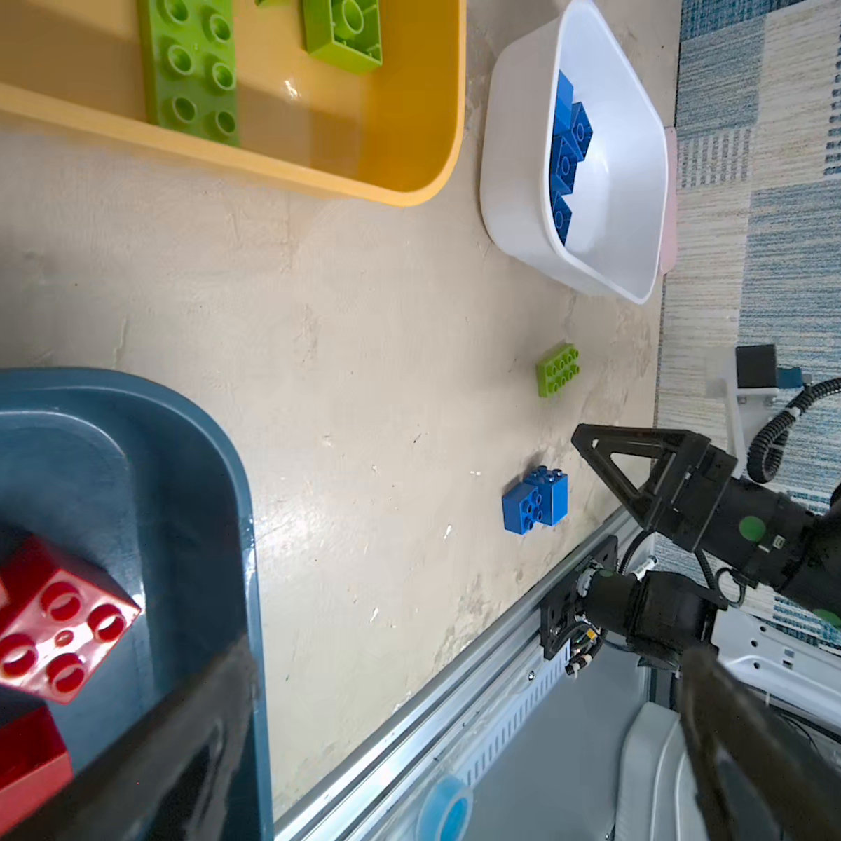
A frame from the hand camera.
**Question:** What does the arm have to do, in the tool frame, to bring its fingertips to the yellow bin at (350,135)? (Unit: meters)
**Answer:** Move 0.066 meters to the left, 0.097 meters up and 0.223 meters forward.

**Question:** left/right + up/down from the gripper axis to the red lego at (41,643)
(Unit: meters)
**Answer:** The alignment correction needed for the red lego at (41,643) in gripper coordinates is 0.134 meters to the left and 0.038 meters down.

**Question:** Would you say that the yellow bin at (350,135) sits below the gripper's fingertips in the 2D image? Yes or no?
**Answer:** No.

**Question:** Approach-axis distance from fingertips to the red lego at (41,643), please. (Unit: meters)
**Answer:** The red lego at (41,643) is 0.037 meters ahead.

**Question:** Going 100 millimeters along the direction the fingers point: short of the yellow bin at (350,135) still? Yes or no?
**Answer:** yes

